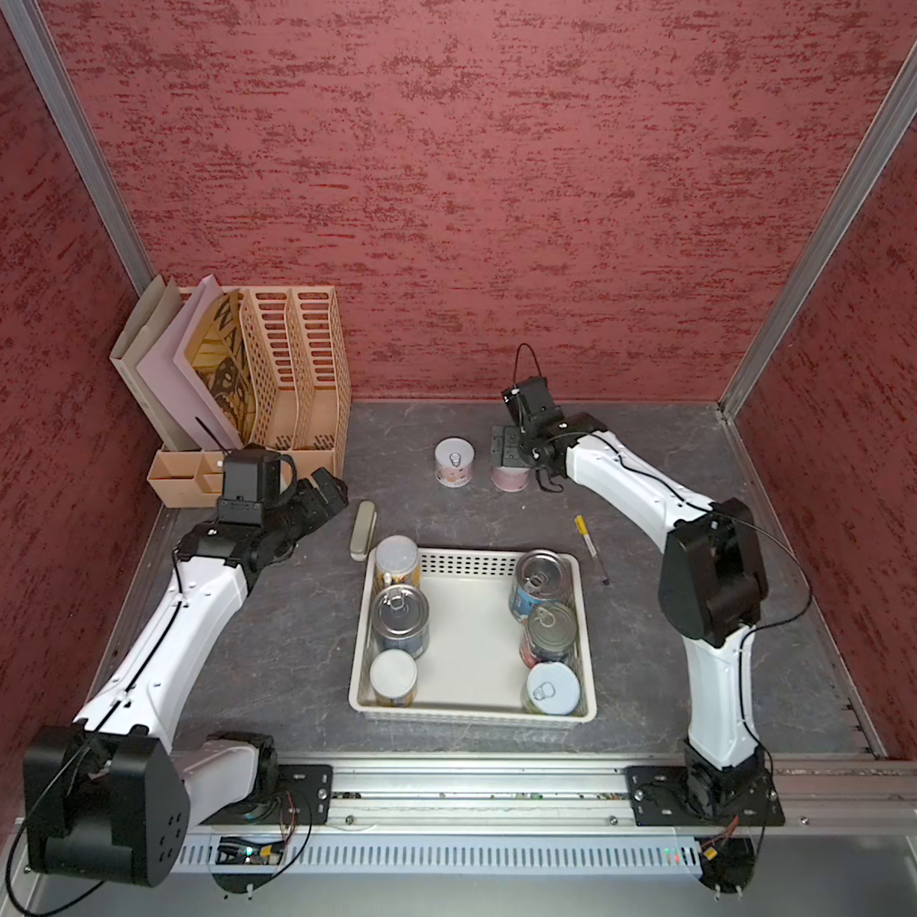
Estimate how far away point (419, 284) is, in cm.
103.9
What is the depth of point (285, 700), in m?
0.838
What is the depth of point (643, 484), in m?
0.607
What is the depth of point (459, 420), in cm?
120.9
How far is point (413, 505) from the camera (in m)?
1.059
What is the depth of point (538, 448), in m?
0.711
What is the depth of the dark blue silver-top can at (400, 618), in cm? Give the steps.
Endpoints: (400, 586), (400, 649)
Actual size ≈ 8.8 cm
Apparent size = 649 − 586 = 63 px
Focal length ≈ 550 px
Distance = focal length × actual size ÷ apparent size = 550 × 8.8 ÷ 63 = 76.8 cm
